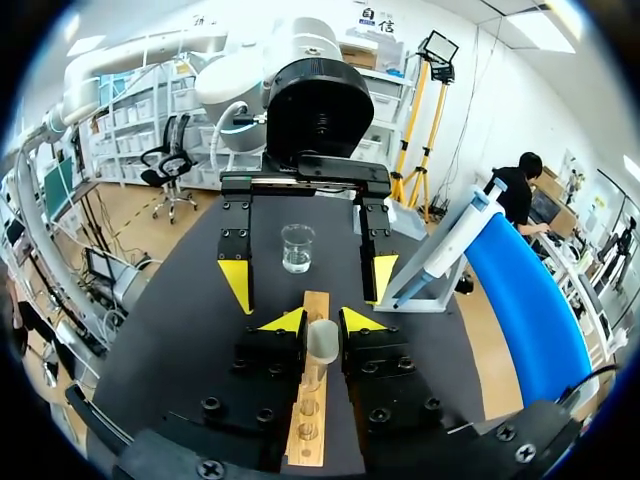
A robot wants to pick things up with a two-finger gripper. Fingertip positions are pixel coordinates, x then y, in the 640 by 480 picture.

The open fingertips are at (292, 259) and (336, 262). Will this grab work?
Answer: No

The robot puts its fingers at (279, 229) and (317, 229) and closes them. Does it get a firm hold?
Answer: No

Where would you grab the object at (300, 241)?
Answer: [[276, 245], [318, 247]]

